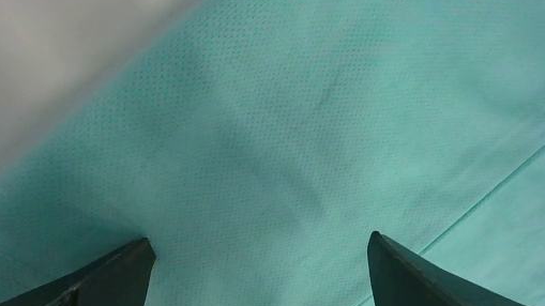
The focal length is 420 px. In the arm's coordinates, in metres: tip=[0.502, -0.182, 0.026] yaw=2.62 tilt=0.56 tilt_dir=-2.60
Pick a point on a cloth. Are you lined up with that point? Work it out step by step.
Cloth: at (393, 85)
Going straight down, the gripper lands at: (244, 228)
Offset right in the image ≈ 0.058 m
Offset up in the image ≈ 0.051 m
Image right, in the arm's axes = (cos(yaw), sin(yaw)) = (cos(2.62), sin(2.62)) = (-0.867, 0.498)
Image up, in the arm's axes = (-sin(yaw), cos(yaw)) = (-0.498, -0.867)
Move = offset right * image right + offset up * image up = 0.058 * (-0.867, 0.498) + 0.051 * (-0.498, -0.867) = (-0.076, -0.015) m
Target = tip + move = (0.502, -0.182) + (-0.076, -0.015) = (0.426, -0.197) m
Distance to move = sqrt((-0.076)^2 + (-0.015)^2) = 0.077 m
Lined up (within 0.02 m)? 0.077 >= 0.02, so no
